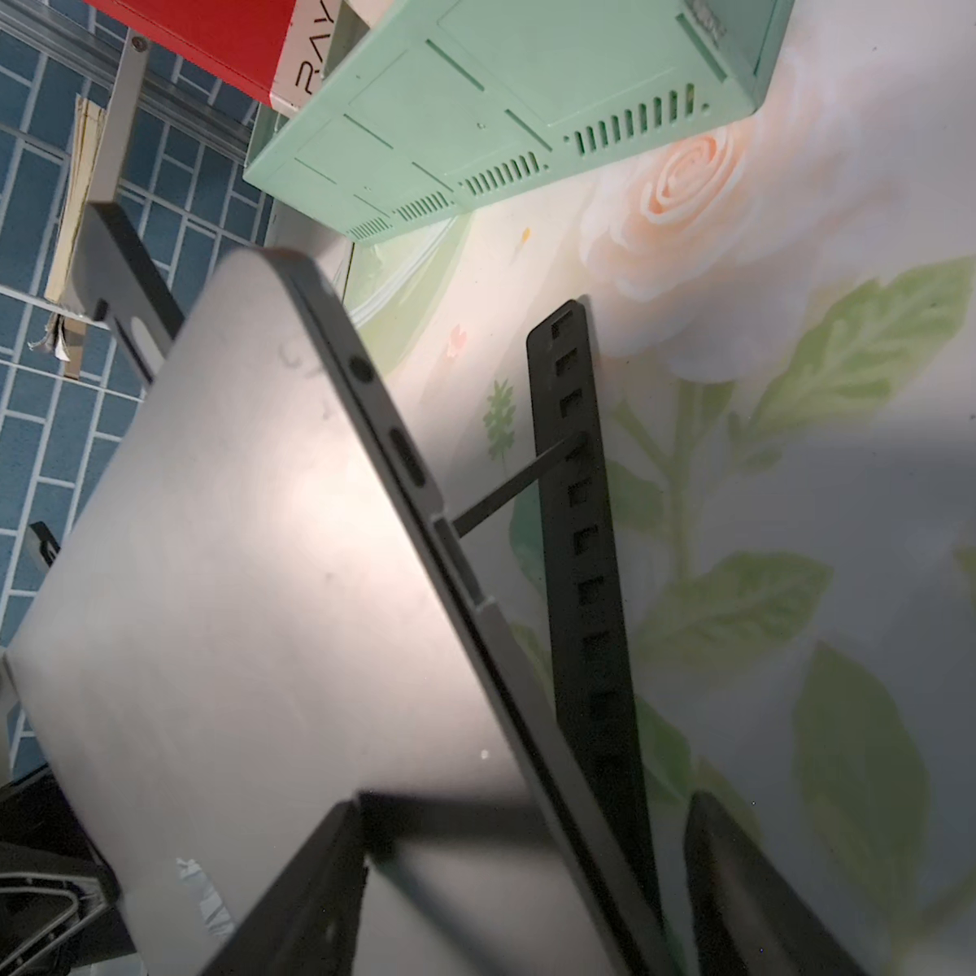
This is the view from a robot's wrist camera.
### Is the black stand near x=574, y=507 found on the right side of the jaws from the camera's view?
Yes.

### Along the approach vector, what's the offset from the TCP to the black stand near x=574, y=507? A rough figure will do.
Around 11 cm.

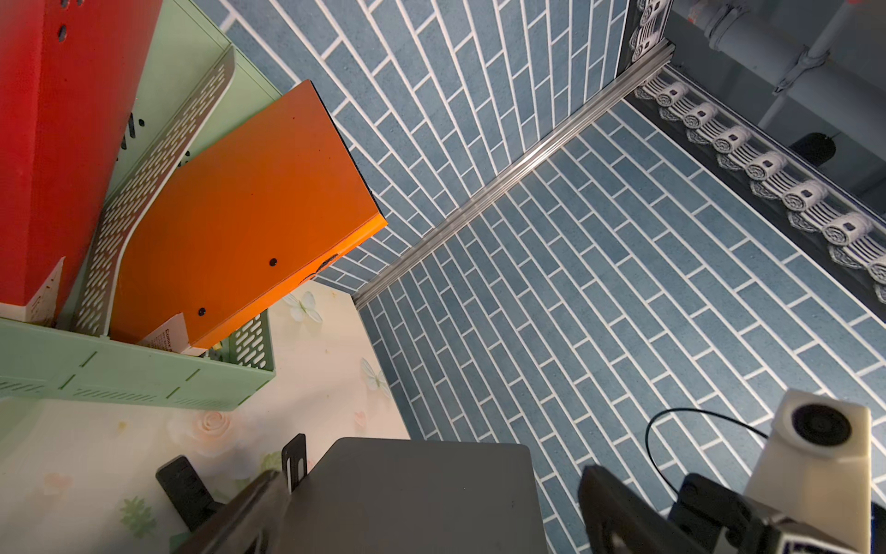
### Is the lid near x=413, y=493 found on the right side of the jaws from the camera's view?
No.

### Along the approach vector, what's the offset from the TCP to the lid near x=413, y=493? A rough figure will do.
Around 10 cm.

